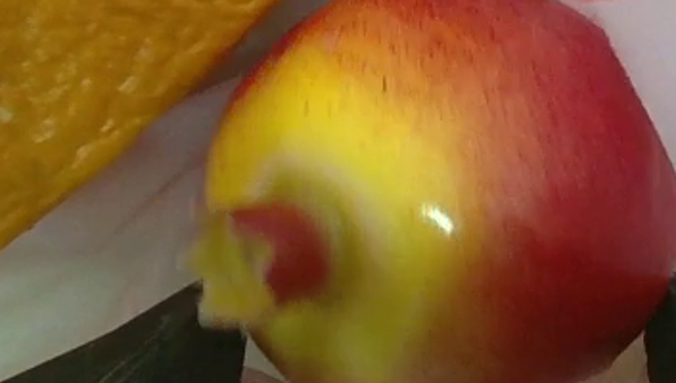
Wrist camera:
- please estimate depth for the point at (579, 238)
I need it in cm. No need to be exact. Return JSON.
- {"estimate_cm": 12}
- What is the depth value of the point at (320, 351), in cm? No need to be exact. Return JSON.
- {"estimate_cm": 12}
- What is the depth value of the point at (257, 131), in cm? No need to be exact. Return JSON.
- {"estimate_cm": 12}
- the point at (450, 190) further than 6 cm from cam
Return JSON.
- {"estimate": true}
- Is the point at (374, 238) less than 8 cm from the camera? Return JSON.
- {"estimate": false}
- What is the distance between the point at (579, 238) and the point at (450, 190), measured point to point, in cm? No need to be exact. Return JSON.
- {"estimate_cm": 2}
